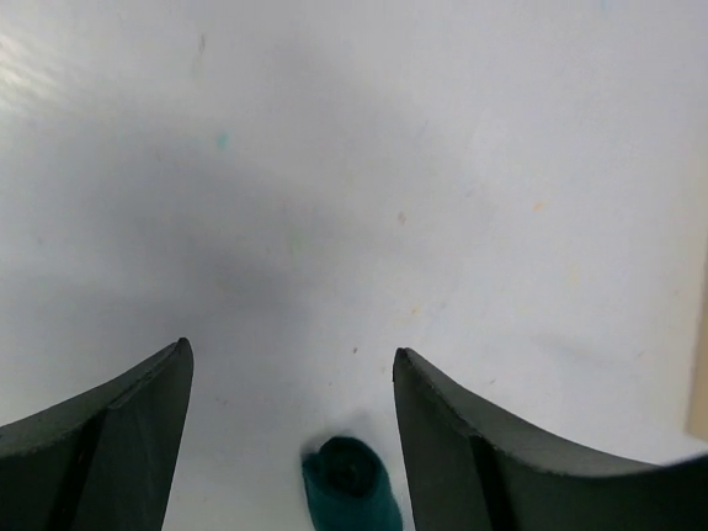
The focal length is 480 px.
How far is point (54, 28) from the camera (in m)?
0.162
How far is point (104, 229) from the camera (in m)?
0.187
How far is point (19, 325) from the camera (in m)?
0.183
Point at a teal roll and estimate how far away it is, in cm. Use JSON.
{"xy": [351, 499], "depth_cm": 24.9}
